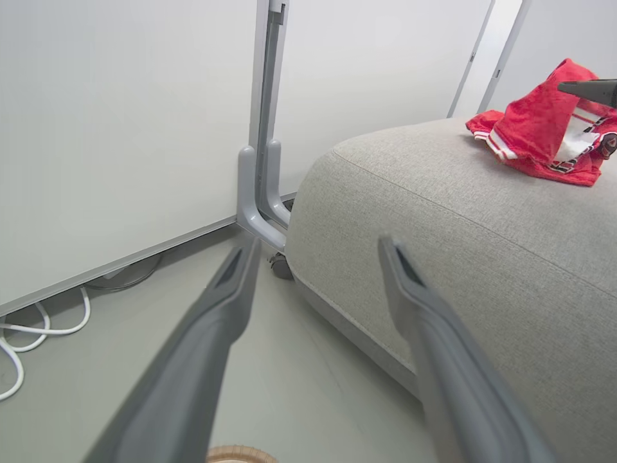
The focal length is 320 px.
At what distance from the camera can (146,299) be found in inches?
23.68

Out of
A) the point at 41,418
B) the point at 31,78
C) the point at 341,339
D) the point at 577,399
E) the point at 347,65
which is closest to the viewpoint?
the point at 577,399

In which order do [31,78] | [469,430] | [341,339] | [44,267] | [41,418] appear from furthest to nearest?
[341,339] > [44,267] > [41,418] > [31,78] > [469,430]

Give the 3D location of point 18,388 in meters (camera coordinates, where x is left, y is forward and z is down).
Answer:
(0.403, 0.445, 0.219)

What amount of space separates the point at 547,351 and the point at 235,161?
22.92 inches

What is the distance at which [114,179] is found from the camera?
48.6cm

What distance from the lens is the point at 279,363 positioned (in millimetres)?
532

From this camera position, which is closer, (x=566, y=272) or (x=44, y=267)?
(x=566, y=272)

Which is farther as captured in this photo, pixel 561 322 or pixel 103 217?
pixel 103 217

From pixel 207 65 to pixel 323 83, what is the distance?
30.0cm

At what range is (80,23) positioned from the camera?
14.31 inches

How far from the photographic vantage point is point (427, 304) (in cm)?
7.2

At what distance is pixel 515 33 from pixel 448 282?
127.3 cm

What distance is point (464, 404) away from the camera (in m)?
0.053

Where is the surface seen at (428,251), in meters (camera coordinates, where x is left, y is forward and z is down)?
(-0.135, 0.348, 0.023)

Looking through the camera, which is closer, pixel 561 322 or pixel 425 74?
pixel 561 322

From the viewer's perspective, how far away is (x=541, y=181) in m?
0.374

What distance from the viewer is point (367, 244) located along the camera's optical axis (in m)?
0.403

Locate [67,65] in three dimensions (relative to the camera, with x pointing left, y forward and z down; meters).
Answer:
(0.290, 0.376, -0.199)

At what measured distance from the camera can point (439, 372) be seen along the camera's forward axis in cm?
6.0

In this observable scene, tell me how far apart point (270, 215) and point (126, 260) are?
31.2 cm

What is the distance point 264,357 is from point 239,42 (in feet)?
1.741

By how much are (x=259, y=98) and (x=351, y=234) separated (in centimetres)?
35.9
